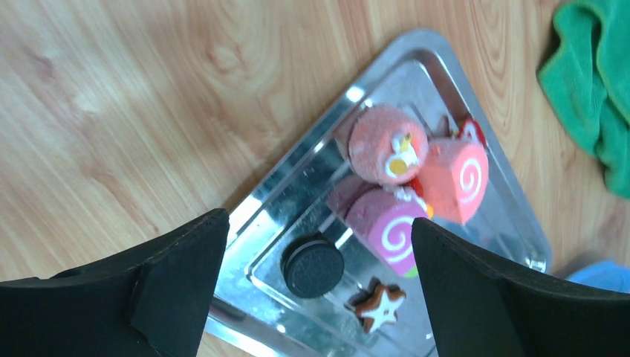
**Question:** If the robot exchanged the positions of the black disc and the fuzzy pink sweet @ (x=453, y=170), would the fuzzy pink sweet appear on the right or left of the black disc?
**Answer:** Left.

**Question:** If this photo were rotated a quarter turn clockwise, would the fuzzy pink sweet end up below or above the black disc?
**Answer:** Below.

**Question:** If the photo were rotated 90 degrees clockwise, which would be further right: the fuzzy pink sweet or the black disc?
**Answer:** The fuzzy pink sweet.

